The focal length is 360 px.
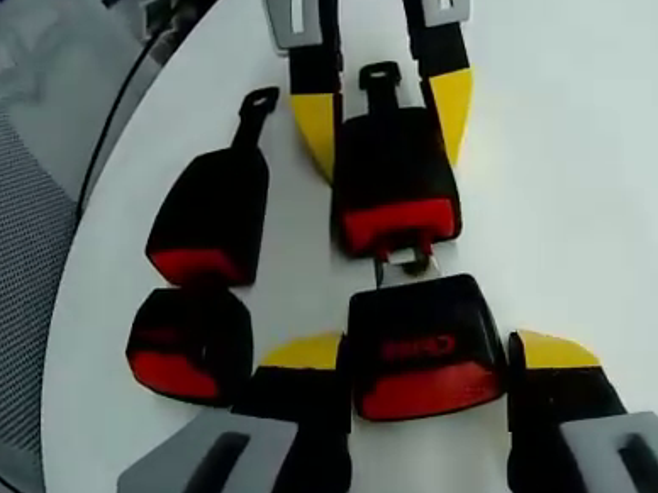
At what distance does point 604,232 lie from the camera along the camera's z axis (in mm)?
129

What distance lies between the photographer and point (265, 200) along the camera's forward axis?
0.184m

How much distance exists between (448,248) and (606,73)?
0.196 metres

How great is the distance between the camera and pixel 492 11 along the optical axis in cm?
26.1

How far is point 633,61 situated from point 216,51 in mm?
409

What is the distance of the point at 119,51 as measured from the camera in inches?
12.03

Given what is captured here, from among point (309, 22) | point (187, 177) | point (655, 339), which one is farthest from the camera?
point (187, 177)

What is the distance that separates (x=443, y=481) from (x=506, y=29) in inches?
12.66

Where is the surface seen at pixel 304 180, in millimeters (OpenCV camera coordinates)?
(-14, -36, 194)

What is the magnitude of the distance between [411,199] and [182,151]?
0.186 meters

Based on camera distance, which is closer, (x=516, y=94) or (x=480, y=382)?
(x=480, y=382)

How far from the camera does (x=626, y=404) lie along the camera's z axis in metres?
0.091

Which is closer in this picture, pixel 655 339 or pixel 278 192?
pixel 655 339

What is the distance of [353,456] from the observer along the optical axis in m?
0.116

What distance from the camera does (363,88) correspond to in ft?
0.730

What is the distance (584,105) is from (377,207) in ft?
0.527

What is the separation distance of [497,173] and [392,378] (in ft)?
0.385

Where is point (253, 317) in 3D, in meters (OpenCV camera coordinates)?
(-0.035, 0.032, 0.158)

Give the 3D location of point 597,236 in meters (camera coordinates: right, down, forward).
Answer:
(0.120, 0.000, 0.129)

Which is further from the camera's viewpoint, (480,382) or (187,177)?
(187,177)

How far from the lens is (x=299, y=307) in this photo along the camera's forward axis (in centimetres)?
15.5

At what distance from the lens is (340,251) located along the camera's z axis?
6.46 inches

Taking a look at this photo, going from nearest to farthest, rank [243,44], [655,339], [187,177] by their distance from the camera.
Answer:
[655,339], [187,177], [243,44]
